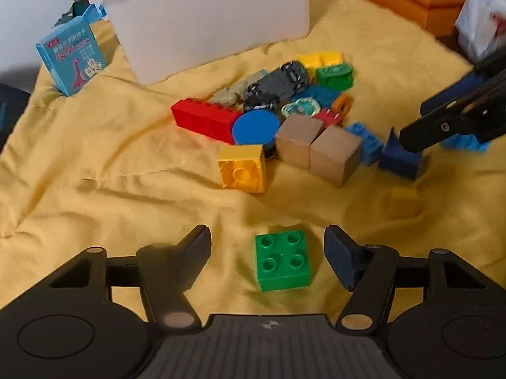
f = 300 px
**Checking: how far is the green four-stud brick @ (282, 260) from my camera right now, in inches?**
7in

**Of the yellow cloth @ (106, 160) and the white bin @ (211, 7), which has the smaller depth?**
The yellow cloth

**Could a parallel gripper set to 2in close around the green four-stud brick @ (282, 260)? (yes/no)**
Yes

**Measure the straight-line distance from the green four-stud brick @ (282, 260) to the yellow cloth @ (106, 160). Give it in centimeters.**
20cm

